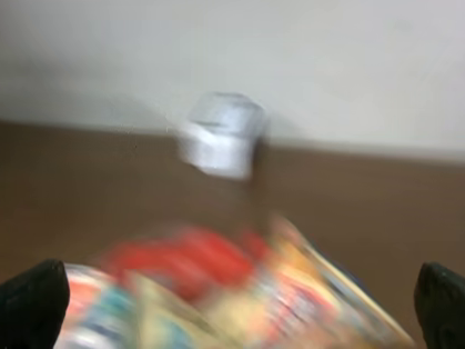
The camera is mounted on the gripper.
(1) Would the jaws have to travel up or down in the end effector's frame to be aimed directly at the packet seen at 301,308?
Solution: down
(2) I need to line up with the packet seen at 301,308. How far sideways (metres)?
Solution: right by 0.043 metres
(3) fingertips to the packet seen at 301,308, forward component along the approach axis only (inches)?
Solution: 4.5 inches
